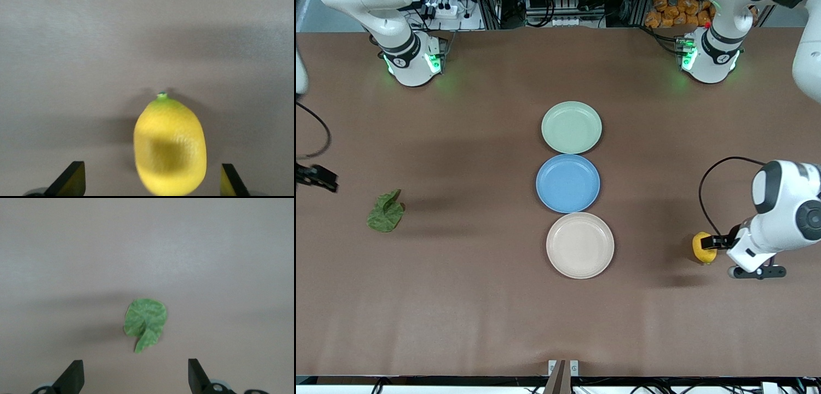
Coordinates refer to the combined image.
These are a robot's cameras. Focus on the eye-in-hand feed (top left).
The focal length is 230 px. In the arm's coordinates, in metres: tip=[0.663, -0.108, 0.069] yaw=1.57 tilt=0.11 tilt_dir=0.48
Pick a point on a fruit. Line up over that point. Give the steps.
Fruit: at (170, 148)
Where the gripper would land: (153, 161)
Offset right in the picture ≈ 0.014 m
Offset up in the picture ≈ 0.010 m
Picture right, in the arm's axes = (cos(yaw), sin(yaw)) = (cos(1.57), sin(1.57)) = (0.001, 1.000)
Picture up, in the arm's axes = (-sin(yaw), cos(yaw)) = (-1.000, 0.001)
Move = offset right × picture right + offset up × picture up = 0.014 × (0.001, 1.000) + 0.010 × (-1.000, 0.001) = (-0.010, 0.014) m
Target = tip + move = (0.663, -0.108) + (-0.010, 0.014) = (0.653, -0.094) m
Distance to move = √((-0.010)² + 0.014²) = 0.017 m
Already lined up (within 0.02 m)? 0.017 < 0.02, so yes
